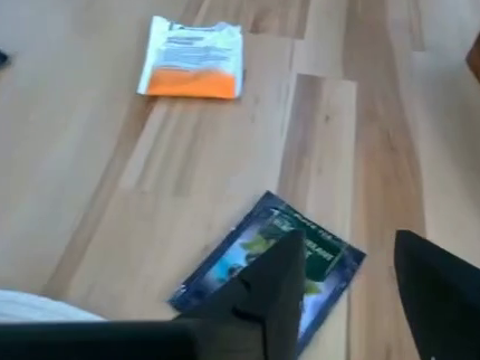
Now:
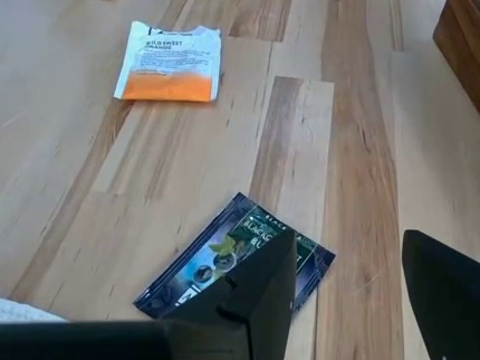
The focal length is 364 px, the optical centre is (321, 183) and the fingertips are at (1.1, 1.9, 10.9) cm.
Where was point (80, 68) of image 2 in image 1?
[102, 63]
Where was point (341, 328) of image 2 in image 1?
[373, 327]
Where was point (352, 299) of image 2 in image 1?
[383, 298]
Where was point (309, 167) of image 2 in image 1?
[335, 166]
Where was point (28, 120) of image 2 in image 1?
[52, 114]
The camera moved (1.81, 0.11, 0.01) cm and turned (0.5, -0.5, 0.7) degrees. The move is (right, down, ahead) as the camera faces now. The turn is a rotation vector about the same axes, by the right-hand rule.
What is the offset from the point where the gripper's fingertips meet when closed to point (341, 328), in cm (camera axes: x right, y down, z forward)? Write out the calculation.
Same point in image 1: (373, 327)
Lens distortion: small
Without the rotation = (373, 327) rotated by (-0.5, 0.5, -0.7) degrees = (378, 330)
Parallax in x = 378 - 341 = 37 px
Pixels from centre = 378 - 321 = 57 px
Depth = (focal length * move right - pixels from centre * move ahead) / parallax = (364 * 1.81 - 57 * 0.01) / 37 = (658.84 - 0.57) / 37 = 658.27 / 37 = 17.8 cm
Right of the camera = (x - centre x) * depth / focal length = (341 - 321) * 17.8 / 364 = 1.0 cm
Down from the camera = (y - centre y) * depth / focal length = (328 - 183) * 17.8 / 364 = 7.1 cm
Offset = (right, down, depth) - fingertips = (1.0, 7.1, 17.8) - (1.1, 1.9, 10.9) = (-0.1, 5.2, 6.9) cm
Between the fingers? no
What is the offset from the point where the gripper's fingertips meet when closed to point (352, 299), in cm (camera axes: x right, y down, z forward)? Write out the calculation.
Same point in image 1: (383, 298)
Lens distortion: small
Without the rotation = (383, 298) rotated by (-0.5, 0.5, -0.7) degrees = (388, 301)
Parallax in x = 388 - 352 = 36 px
Pixels from centre = 388 - 321 = 67 px
Depth = (focal length * move right - pixels from centre * move ahead) / parallax = (364 * 1.81 - 67 * 0.01) / 36 = (658.84 - 0.67) / 36 = 658.17 / 36 = 18.3 cm
Right of the camera = (x - centre x) * depth / focal length = (352 - 321) * 18.3 / 364 = 1.6 cm
Down from the camera = (y - centre y) * depth / focal length = (299 - 183) * 18.3 / 364 = 5.8 cm
Offset = (right, down, depth) - fingertips = (1.6, 5.8, 18.3) - (1.1, 1.9, 10.9) = (0.5, 3.9, 7.4) cm
Between the fingers? no
